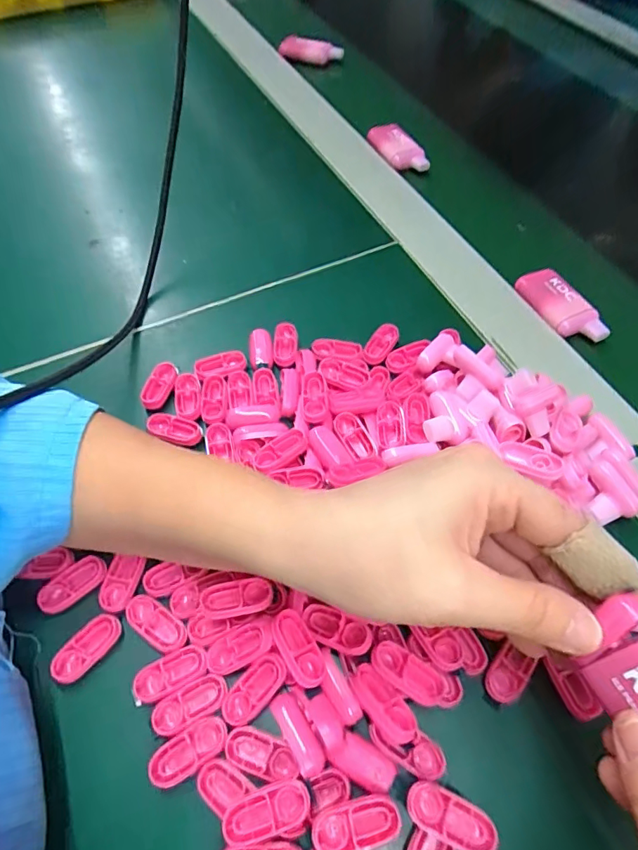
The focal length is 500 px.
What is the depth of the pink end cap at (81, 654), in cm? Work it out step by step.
Edge pixels: (53, 680), (119, 619)
True size ≈ 4.3 cm
Size in the image = √((119 - 53)² + (680 - 619)²) = 90 px
Distance from the camera = focal length · true size / size in the image = 500 · 4.3 / 90 = 23.9 cm
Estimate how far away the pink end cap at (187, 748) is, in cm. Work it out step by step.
Edge pixels: (149, 779), (226, 727)
True size ≈ 4.0 cm
Size in the image = √((226 - 149)² + (779 - 727)²) = 93 px
Distance from the camera = focal length · true size / size in the image = 500 · 4.0 / 93 = 21.5 cm
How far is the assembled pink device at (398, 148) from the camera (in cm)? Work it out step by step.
Edge pixels: (375, 126), (422, 173)
True size ≈ 6.5 cm
Size in the image = √((422 - 375)² + (173 - 126)²) = 66 px
Distance from the camera = focal length · true size / size in the image = 500 · 6.5 / 66 = 49.2 cm
